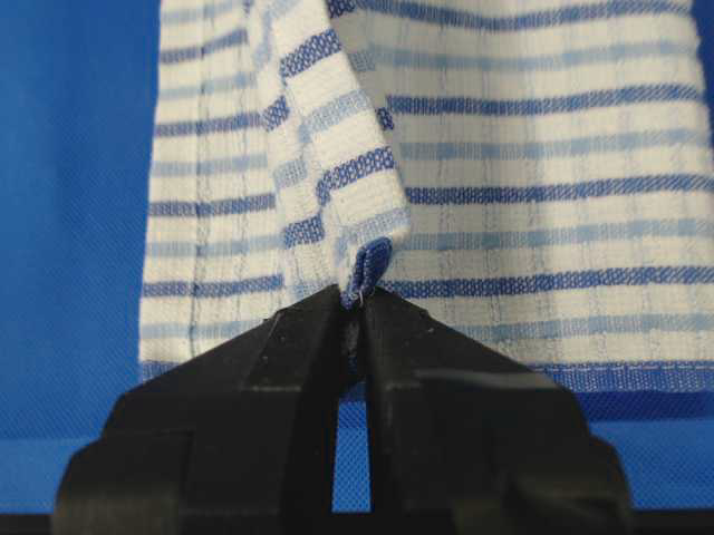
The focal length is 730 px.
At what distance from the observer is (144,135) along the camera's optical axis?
0.239 metres

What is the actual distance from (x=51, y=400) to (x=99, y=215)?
0.197ft

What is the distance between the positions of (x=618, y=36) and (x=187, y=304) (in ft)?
0.495

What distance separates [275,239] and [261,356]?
118mm

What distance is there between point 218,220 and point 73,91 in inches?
2.97

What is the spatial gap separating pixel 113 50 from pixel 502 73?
0.431ft

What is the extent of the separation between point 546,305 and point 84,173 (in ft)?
0.501

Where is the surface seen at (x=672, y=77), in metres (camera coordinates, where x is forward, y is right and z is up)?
(0.212, 0.093, 0.059)

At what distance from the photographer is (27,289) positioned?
23.0 cm

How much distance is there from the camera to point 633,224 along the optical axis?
0.678 ft

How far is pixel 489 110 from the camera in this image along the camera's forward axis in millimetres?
221

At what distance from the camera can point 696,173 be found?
0.206m

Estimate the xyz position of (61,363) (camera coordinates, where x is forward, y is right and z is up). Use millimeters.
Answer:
(223, -90, -27)

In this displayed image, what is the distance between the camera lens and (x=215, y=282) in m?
0.214

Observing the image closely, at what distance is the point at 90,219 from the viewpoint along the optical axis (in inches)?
9.21

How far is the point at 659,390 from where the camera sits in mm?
198

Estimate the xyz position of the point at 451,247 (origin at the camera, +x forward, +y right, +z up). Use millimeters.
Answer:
(211, 29, 9)

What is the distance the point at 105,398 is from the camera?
22.0 centimetres
